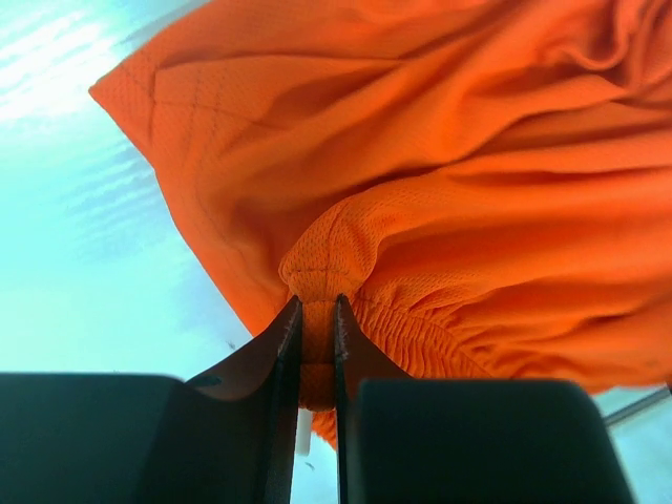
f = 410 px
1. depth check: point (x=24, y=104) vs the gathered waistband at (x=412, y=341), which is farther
gathered waistband at (x=412, y=341)
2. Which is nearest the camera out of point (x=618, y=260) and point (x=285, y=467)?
point (x=285, y=467)
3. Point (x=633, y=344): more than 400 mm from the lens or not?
No.
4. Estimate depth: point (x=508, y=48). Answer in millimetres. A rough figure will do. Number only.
143
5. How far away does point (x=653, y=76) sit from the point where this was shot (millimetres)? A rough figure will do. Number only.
155
